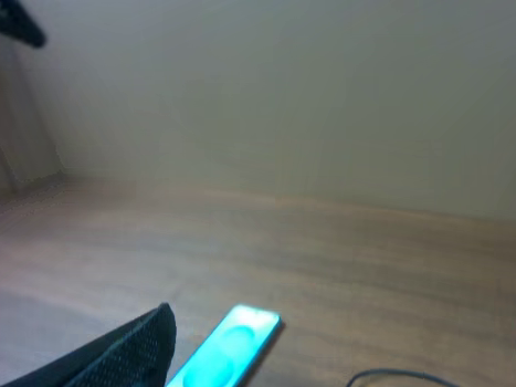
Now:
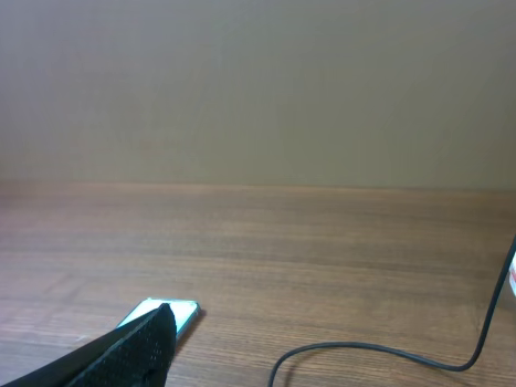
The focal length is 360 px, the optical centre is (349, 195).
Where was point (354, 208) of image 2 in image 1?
[417, 234]
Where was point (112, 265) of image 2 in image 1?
[205, 270]
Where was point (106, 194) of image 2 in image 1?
[195, 198]
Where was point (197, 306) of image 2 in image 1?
[279, 319]
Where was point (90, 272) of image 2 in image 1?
[188, 275]
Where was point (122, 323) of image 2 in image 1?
[219, 326]
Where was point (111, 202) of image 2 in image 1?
[200, 208]
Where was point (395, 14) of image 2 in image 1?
[472, 55]
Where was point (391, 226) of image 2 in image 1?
[453, 257]
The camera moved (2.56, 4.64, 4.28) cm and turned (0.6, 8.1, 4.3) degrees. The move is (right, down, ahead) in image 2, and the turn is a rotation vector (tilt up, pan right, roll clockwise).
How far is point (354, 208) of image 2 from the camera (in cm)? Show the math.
In image 1: (417, 234)
Lens distortion: small
Corrected for the turn = (417, 234) rotated by (-0.6, -8.1, -4.3) degrees = (368, 234)
Parallax in y = 234 - 208 = 26 px
Pixels from centre = 234 - 195 = 39 px
Depth = (focal length · move down - pixels from centre · move ahead) / parallax = (360 · 4.64 - 39 · 4.28) / 26 = (1670.4 - 166.92) / 26 = 1503.48 / 26 = 57.8 cm
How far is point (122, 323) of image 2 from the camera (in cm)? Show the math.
In image 1: (219, 326)
Lens distortion: small
Corrected for the turn = (219, 326) rotated by (-0.6, -8.1, -4.3) degrees = (169, 351)
Parallax in x = 169 - 122 = 47 px
Pixels from centre = 169 - 349 = -180 px
Depth = (focal length · move right - pixels from centre · move ahead) / parallax = (360 · 2.56 - (-180) · 4.28) / 47 = (921.6 - (-770.4)) / 47 = 1692 / 47 = 36.0 cm
